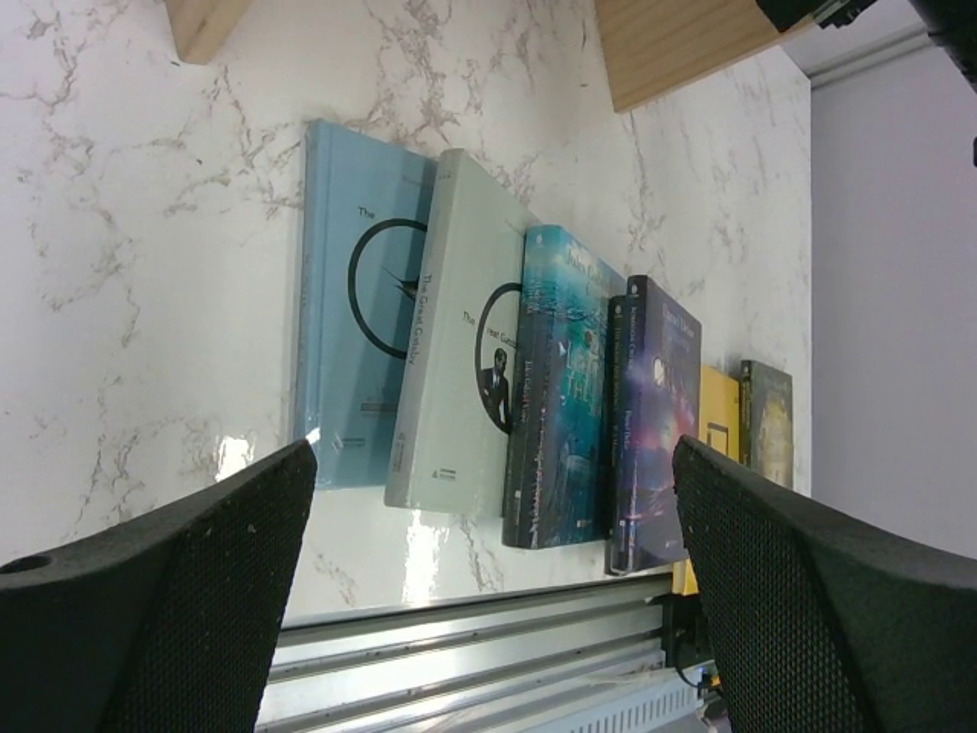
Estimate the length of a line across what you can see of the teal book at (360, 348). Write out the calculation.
Real size ≈ 21.2 cm
Endpoints: (353, 486), (372, 140)
Size in pixels = √((372 - 353)² + (486 - 140)²) = 347 px
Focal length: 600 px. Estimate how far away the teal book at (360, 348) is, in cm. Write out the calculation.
Depth = focal length · real size / size in pixels = 600 · 21.2 / 347 = 36.7 cm
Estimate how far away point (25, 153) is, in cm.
26.7
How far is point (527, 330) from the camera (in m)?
0.405
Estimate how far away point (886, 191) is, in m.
0.836
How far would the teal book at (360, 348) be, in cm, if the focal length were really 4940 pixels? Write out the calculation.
Depth = focal length · real size / size in pixels = 4940 · 21.2 / 347 = 301.8 cm
